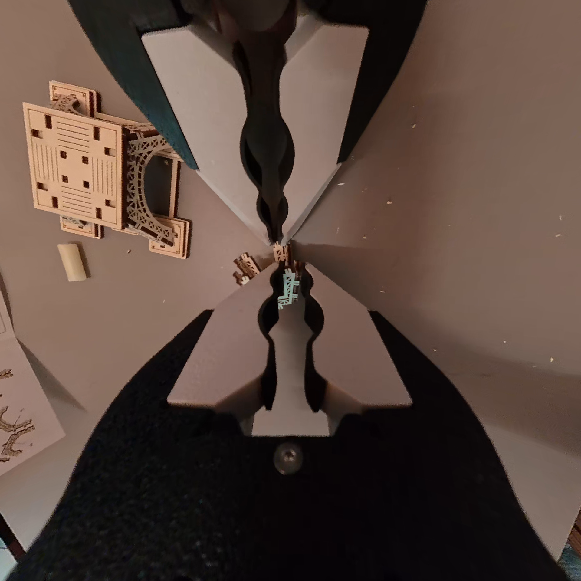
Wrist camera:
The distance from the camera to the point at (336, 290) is 4.3 inches.
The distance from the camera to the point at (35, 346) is 7.7 inches.
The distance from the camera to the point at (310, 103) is 3.3 inches.
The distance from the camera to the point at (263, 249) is 6.3 inches.
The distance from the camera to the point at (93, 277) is 6.9 inches.
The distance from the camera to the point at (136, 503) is 1.7 inches.
